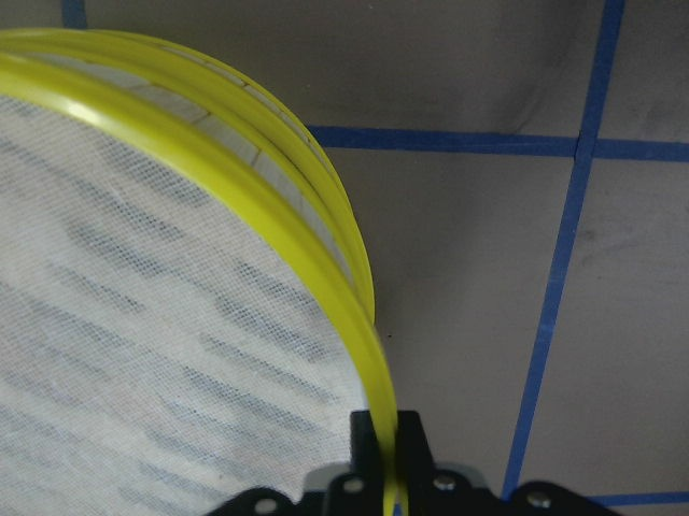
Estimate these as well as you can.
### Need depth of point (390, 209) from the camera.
It's roughly 10.0 inches from the lens.

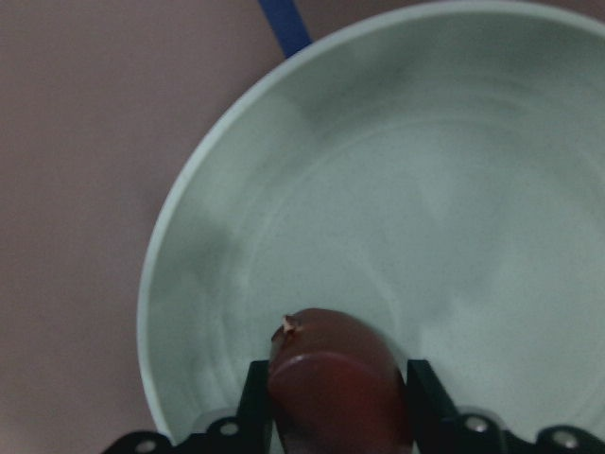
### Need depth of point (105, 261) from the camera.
It's roughly 6.1 inches from the lens.

